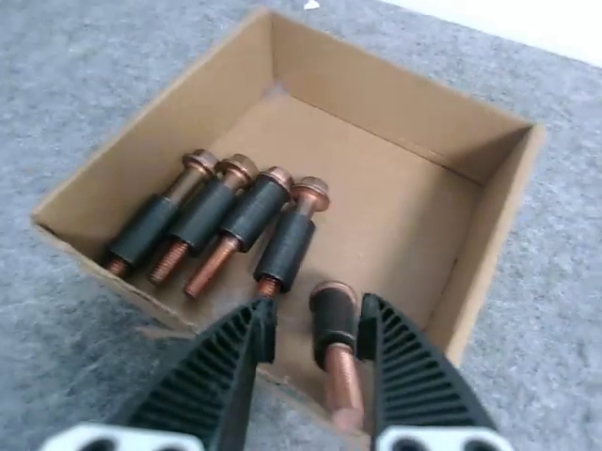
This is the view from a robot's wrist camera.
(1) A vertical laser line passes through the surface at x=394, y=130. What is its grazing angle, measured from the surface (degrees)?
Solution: 2 deg
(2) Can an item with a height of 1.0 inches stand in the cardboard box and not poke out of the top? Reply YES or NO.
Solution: YES
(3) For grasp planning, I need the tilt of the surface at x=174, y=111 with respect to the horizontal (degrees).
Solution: 86 deg
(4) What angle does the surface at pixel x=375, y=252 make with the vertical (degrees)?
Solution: 90 deg
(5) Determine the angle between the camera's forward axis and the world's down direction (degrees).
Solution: 30 deg
